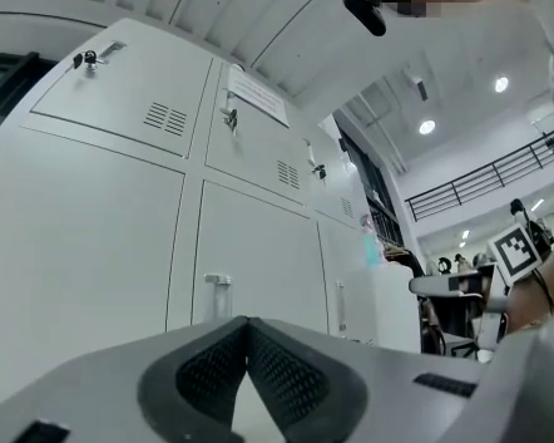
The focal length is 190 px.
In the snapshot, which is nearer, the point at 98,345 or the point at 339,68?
the point at 98,345

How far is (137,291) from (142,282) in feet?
0.039

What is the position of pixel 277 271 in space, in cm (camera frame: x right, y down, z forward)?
(0.2, 8.9, 32.9)

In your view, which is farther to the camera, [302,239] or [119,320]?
[302,239]

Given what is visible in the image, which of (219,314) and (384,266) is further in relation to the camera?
(384,266)

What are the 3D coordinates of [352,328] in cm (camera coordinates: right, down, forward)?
(19.7, 26.3, 43.3)

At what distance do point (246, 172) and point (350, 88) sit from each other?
5.132 feet

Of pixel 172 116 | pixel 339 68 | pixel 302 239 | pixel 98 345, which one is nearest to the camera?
pixel 98 345

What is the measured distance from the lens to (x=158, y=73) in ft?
0.951

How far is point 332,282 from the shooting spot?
43.2cm

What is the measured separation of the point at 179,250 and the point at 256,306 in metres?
0.143

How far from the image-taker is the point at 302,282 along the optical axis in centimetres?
36.5

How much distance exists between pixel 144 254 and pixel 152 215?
5.3 centimetres

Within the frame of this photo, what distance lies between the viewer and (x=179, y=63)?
1.119 feet

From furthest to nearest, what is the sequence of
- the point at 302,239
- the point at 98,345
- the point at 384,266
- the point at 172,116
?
the point at 384,266, the point at 302,239, the point at 172,116, the point at 98,345

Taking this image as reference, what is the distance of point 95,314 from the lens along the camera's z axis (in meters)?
0.130

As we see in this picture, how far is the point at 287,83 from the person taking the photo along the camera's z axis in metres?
1.544

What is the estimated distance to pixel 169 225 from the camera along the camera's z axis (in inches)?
8.84

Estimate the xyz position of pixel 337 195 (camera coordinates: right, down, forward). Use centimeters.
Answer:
(20.4, -8.8, 63.3)

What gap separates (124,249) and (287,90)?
194.4 centimetres

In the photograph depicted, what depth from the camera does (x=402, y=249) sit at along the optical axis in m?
2.285

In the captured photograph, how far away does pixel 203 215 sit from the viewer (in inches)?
10.47

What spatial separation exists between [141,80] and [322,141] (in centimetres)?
64.6
